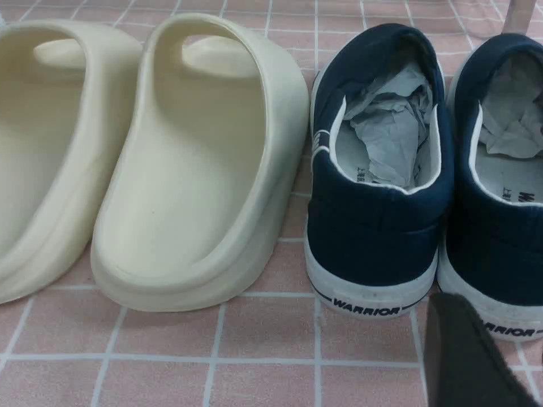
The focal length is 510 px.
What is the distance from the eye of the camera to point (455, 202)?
0.242m

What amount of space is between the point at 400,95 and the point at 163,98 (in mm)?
155

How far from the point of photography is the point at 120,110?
338 millimetres

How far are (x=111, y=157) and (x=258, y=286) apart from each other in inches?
4.88

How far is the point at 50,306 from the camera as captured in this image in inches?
10.93

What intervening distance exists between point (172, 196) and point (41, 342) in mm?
104

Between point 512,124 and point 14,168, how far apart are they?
310 millimetres

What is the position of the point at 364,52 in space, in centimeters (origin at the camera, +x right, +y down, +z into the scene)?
(5.3, -8.6, 29.1)

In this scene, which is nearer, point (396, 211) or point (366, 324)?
point (396, 211)

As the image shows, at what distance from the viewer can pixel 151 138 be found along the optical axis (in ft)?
1.066

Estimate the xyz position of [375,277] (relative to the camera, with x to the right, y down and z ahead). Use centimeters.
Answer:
(4.9, 3.5, 24.1)

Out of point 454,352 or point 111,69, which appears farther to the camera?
point 111,69

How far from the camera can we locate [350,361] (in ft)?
0.809

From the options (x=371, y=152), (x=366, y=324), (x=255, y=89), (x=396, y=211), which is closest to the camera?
(x=396, y=211)

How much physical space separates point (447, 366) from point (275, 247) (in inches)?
8.66

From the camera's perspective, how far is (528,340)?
24.7cm

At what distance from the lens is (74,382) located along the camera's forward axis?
24.5 centimetres

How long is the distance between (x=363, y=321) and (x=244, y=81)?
206mm

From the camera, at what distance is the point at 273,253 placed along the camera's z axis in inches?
11.80

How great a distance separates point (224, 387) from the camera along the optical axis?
0.240 meters

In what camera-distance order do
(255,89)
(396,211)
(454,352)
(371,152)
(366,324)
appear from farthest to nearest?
(255,89), (371,152), (366,324), (396,211), (454,352)

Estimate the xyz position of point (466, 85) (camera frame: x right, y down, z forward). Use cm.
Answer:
(11.3, -6.8, 29.4)

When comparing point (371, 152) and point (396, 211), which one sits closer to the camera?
point (396, 211)
